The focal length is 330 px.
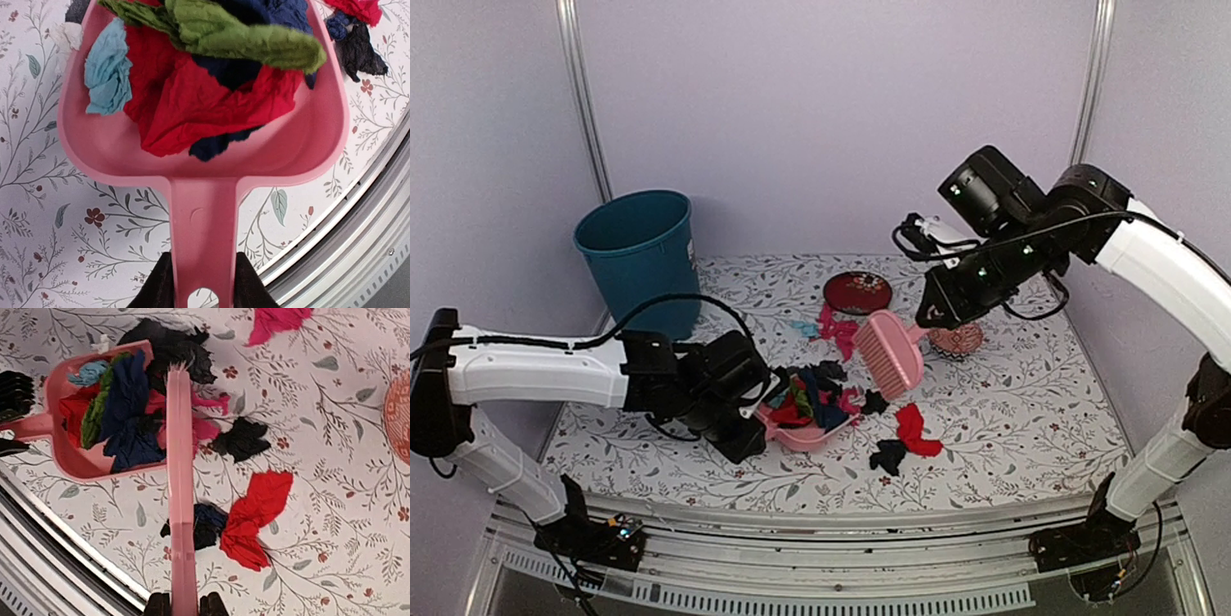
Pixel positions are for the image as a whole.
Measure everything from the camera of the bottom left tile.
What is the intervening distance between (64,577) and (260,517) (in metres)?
0.267

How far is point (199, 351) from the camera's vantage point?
0.367 m

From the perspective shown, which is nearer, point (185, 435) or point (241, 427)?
point (185, 435)

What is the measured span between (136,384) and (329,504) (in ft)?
0.830

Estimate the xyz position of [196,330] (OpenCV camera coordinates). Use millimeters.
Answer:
(-9, -164, 393)

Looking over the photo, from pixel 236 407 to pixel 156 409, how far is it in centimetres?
9.9

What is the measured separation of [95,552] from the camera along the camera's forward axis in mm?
393

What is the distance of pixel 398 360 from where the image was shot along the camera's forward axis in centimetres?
36.5

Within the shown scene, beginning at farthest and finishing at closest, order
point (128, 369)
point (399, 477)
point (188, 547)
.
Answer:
1. point (399, 477)
2. point (128, 369)
3. point (188, 547)

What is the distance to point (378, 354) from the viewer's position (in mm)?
368

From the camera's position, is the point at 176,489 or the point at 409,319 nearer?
the point at 176,489

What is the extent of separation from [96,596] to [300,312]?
443 millimetres

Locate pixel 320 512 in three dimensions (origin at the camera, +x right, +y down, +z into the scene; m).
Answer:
(0.135, 0.060, 0.367)

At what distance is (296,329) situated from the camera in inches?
14.92

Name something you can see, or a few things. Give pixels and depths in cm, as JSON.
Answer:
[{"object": "pink brush", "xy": [178, 458], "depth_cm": 13.0}]

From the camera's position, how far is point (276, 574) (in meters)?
0.369

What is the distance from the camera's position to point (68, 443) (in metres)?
0.323

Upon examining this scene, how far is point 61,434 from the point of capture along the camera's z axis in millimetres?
319
